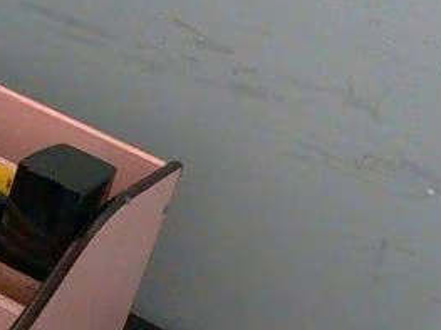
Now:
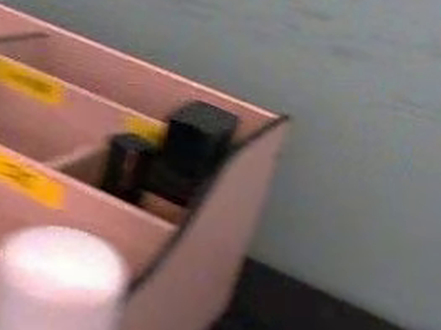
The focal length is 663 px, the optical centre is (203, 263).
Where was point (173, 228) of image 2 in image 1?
[21, 309]
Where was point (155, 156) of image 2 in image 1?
[6, 214]
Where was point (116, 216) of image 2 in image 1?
out of view
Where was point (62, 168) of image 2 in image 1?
out of view
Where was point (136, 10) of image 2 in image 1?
[9, 28]
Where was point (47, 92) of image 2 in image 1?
out of view
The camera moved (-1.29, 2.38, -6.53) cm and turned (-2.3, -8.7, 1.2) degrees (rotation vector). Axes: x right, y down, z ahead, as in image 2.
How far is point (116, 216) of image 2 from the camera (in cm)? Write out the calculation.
In image 1: out of view, so can't triangulate
Depth by eye ≈ 30.5 cm
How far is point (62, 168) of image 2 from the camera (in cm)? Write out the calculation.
In image 1: out of view, so can't triangulate
Depth by eye ≈ 33.6 cm
